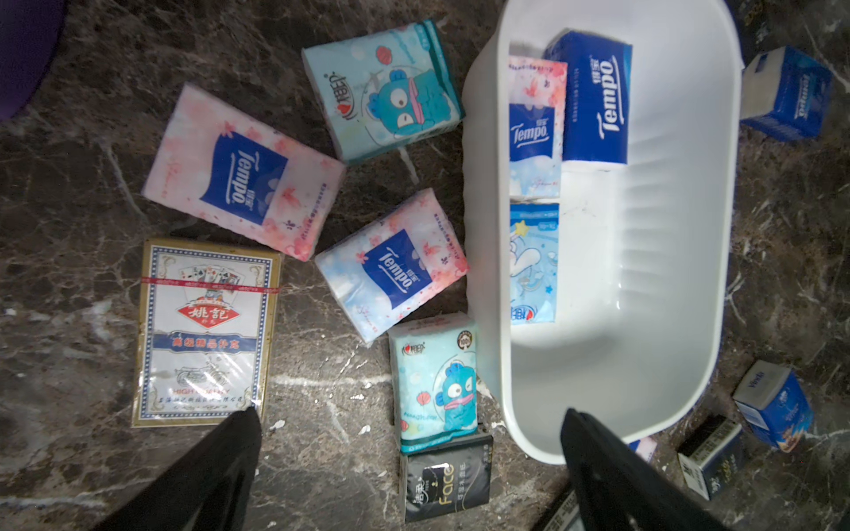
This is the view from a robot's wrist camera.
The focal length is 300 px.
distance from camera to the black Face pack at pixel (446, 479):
19.6 centimeters
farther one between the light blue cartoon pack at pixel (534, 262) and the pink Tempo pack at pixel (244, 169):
the light blue cartoon pack
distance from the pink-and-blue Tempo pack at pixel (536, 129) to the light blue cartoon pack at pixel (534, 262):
7.3 centimeters
